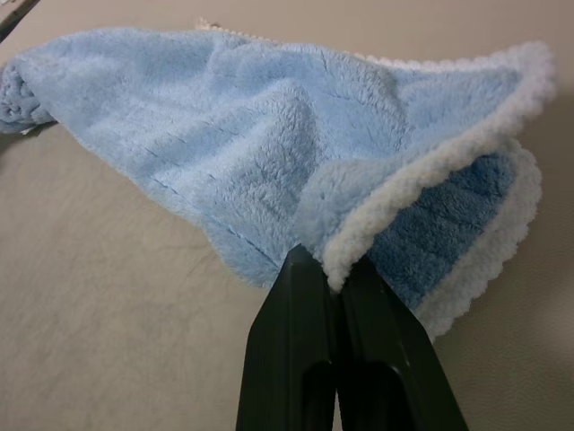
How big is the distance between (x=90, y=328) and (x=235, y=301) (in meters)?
0.074

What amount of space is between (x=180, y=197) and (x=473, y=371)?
0.357 feet

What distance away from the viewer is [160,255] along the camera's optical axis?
0.522 feet

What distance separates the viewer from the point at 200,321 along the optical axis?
0.134 metres

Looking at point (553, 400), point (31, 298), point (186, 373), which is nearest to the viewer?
point (553, 400)

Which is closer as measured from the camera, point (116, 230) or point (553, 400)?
point (553, 400)

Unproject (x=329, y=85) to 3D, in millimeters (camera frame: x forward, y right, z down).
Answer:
(122, 16, -45)

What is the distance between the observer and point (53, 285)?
0.177m

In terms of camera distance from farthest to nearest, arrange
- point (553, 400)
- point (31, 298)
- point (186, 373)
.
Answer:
point (31, 298) → point (186, 373) → point (553, 400)

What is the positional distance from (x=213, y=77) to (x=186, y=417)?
0.142m

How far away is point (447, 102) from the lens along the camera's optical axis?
3.92 inches

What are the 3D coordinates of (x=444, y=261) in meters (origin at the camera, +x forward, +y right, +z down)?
(0.094, 0.043, 0.012)

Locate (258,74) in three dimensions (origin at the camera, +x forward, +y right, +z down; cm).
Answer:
(14.6, -1.0, -5.8)

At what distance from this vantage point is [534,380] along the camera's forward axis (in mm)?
96

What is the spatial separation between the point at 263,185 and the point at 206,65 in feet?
0.312

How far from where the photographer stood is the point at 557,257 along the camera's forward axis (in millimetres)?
99

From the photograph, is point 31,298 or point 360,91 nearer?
point 360,91

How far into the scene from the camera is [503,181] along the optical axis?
9.4 centimetres

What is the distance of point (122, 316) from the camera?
0.151 meters

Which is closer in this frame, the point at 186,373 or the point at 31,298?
the point at 186,373

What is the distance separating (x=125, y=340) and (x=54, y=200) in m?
0.119

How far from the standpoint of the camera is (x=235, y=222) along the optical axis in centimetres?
10.8
